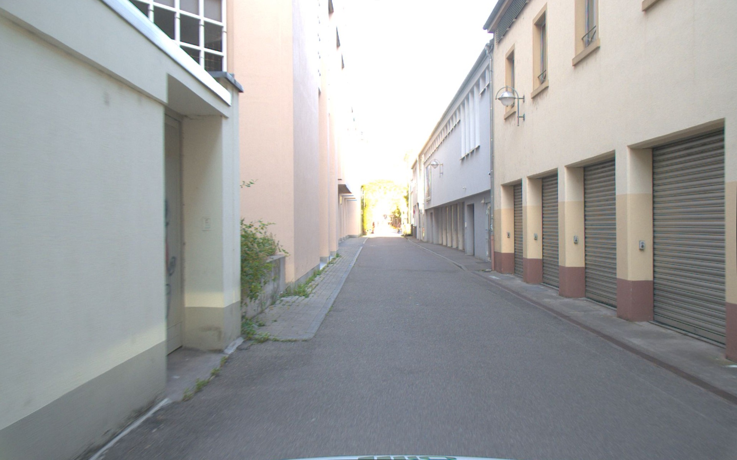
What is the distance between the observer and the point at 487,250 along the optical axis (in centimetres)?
2479

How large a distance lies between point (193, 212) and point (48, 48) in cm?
396

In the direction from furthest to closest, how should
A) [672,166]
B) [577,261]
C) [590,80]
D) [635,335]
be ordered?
[577,261] → [590,80] → [672,166] → [635,335]

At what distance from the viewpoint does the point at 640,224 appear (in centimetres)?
1056

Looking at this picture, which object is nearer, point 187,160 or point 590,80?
point 187,160

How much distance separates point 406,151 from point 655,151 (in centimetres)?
6492

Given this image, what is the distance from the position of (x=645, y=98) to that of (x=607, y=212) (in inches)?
130

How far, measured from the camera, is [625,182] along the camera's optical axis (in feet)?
35.1

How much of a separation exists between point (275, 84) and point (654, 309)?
8.44 meters

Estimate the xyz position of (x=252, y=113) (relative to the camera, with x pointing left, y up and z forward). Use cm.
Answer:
(256, 224, 1294)

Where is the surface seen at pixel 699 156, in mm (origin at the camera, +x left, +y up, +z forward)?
(-4791, 975, 9124)

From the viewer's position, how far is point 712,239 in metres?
8.83

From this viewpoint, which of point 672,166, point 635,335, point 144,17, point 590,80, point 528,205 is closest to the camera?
point 144,17

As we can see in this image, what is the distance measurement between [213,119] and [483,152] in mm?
18134

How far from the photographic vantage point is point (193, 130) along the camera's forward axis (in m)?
7.28

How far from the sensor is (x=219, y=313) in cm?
726

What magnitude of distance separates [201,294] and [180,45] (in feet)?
9.52

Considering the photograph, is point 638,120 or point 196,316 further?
point 638,120

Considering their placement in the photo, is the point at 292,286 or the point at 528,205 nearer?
the point at 292,286

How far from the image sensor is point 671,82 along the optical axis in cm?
907

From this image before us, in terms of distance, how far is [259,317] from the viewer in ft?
30.8

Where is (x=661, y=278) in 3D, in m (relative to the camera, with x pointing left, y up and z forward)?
(-4.79, -0.84, 10.36)

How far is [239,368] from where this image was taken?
6461 millimetres
